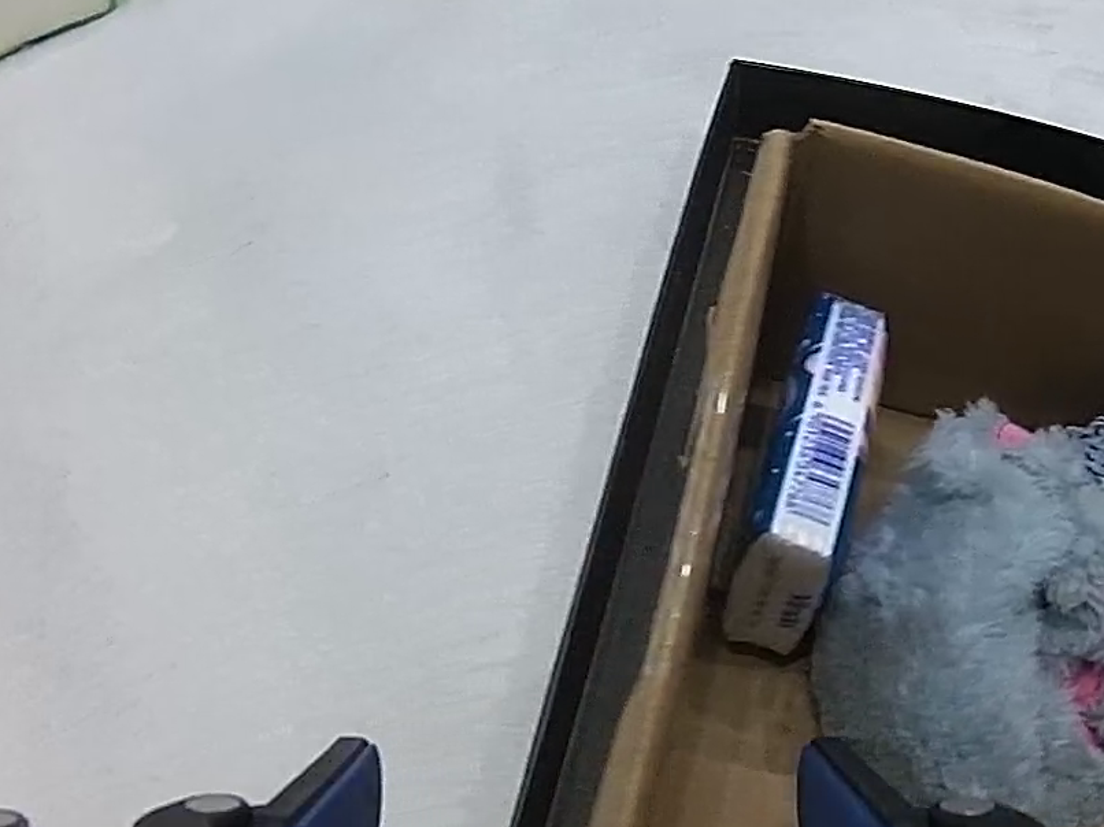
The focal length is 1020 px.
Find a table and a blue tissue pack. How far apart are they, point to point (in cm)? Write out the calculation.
Table: pixel (193, 285), depth: about 33.4 cm
Blue tissue pack: pixel (817, 437), depth: about 21.4 cm
Difference in the image plane: about 19.9 cm
Depth difference = 33.4 - 21.4 = 12.0 cm
Total distance = sqrt(difference in the image plane^2 + depth difference^2) = sqrt(19.9^2 + 12.0^2) = 23.2 cm
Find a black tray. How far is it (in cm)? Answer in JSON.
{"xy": [606, 534], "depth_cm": 25.0}
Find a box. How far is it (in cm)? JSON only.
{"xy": [1017, 244], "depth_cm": 21.3}
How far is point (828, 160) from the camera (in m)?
0.209
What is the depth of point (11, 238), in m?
0.359
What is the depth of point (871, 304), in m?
0.241
